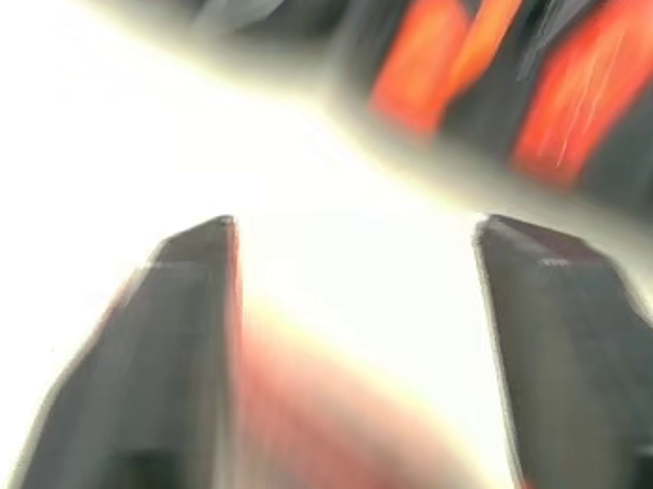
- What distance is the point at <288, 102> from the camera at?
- Around 212 millimetres
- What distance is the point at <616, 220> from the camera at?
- Around 164 millimetres
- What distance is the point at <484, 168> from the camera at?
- Around 180 millimetres
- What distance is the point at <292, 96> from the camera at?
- Around 212 millimetres
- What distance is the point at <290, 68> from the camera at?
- Around 213 millimetres
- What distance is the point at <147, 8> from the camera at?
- Around 248 millimetres
